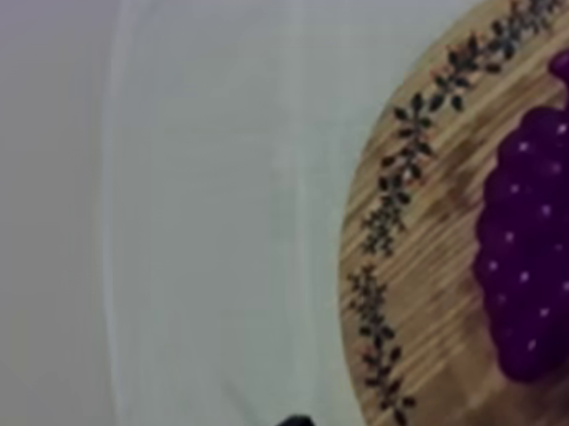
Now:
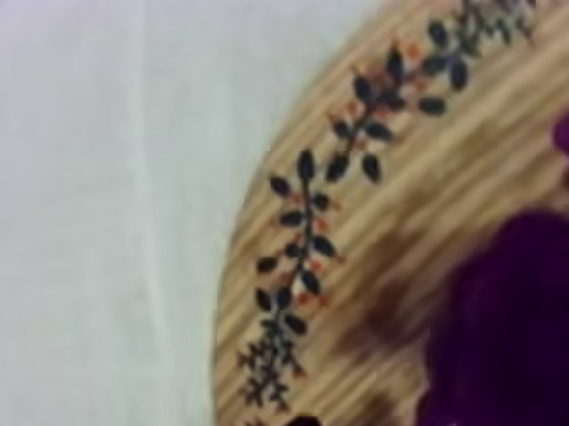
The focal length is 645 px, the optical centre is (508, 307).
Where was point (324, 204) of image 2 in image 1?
[427, 124]
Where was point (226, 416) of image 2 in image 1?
[348, 263]
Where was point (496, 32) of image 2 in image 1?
[530, 27]
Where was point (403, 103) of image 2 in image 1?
[477, 66]
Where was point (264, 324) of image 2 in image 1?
[382, 198]
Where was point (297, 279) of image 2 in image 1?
[407, 169]
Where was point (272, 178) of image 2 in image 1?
[396, 109]
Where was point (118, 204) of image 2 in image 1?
[279, 135]
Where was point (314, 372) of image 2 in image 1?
[412, 228]
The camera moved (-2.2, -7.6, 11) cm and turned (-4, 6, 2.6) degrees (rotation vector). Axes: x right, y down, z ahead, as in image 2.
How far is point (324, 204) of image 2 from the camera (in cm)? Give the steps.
Match in image 1: (427, 124)
Lens distortion: too large to triangulate
Depth ≈ 17.6 cm
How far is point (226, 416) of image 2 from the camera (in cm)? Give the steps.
Match in image 1: (348, 263)
Lens distortion: too large to triangulate
Depth ≈ 19.9 cm
